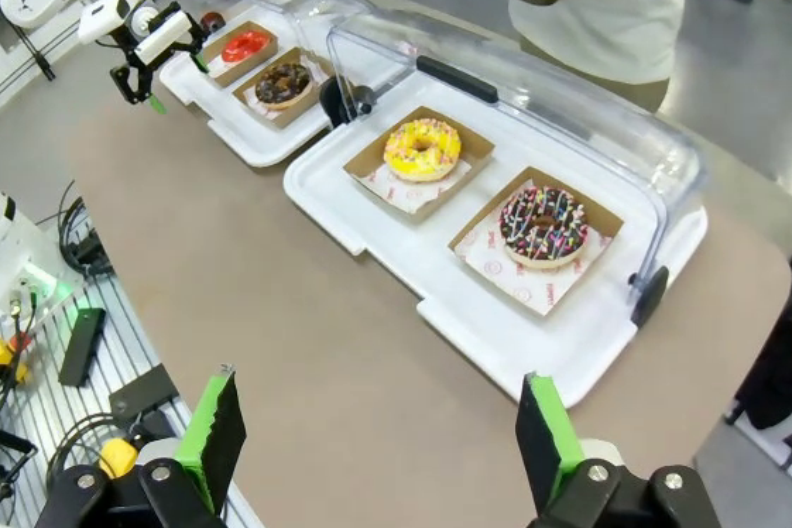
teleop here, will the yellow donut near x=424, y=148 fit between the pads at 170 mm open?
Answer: yes
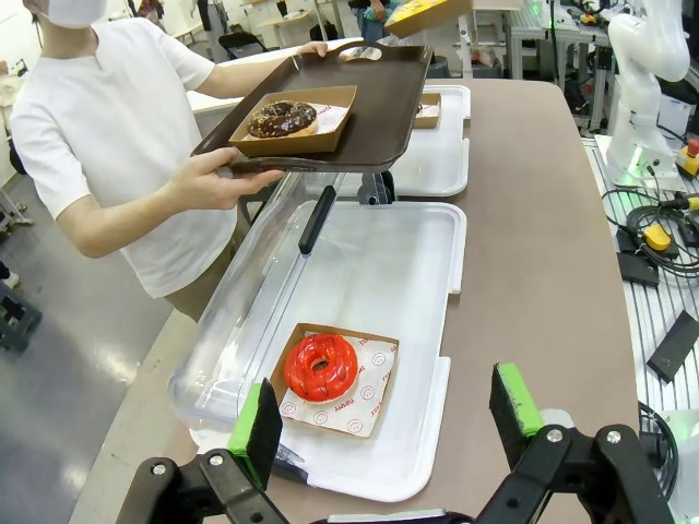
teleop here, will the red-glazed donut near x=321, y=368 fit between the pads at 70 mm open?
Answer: no
